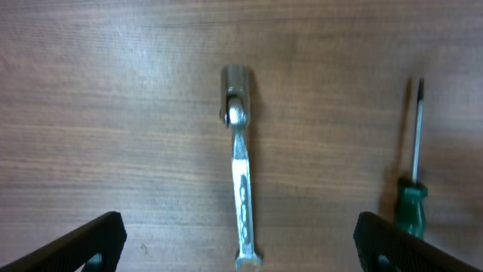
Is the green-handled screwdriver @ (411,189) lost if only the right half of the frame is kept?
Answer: No.
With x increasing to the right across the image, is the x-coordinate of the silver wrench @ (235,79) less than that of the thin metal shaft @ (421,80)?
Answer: Yes.
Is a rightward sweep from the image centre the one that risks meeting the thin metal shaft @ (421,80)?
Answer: Yes.
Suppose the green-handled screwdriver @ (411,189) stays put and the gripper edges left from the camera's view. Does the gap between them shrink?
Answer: No.
